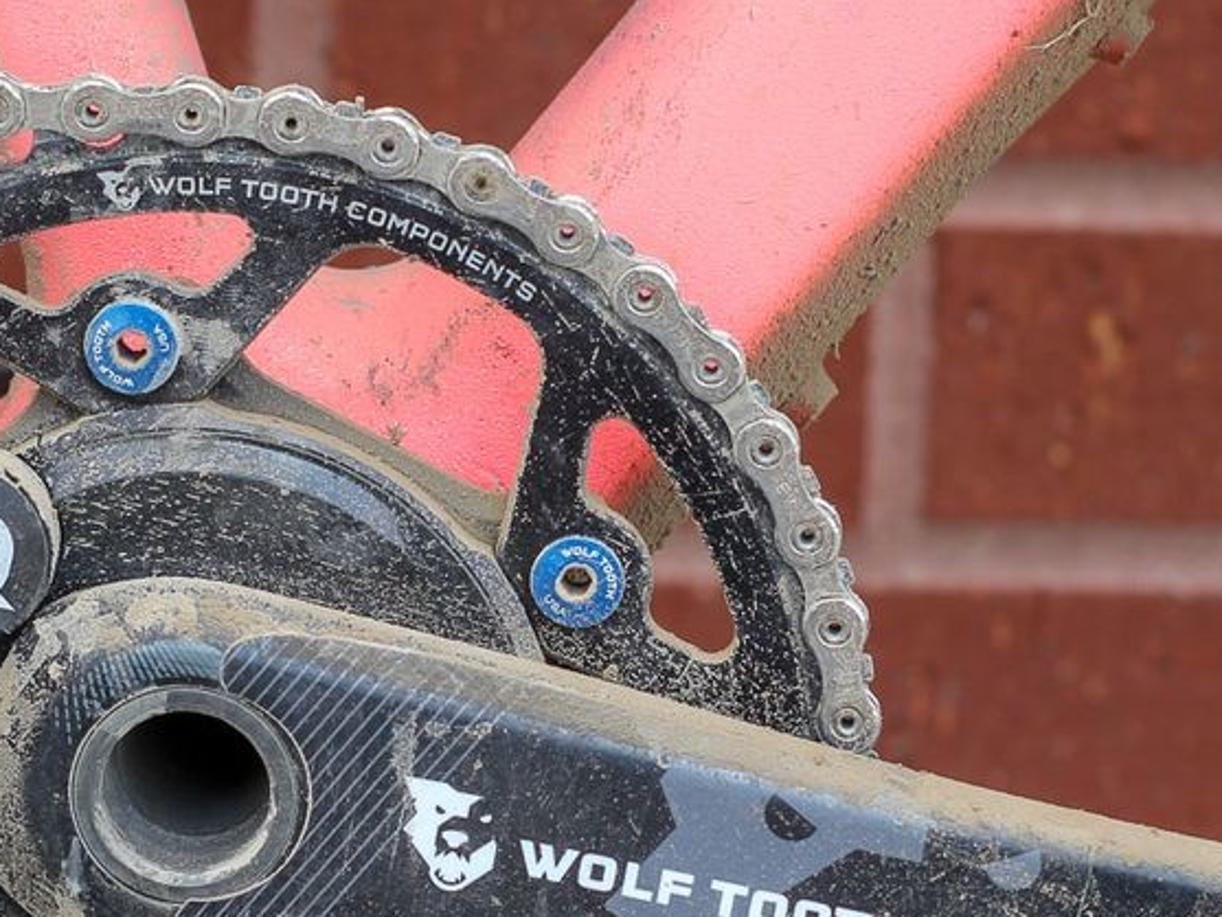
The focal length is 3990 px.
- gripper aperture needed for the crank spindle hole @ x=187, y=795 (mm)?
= 29
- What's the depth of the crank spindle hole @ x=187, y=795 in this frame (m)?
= 0.518
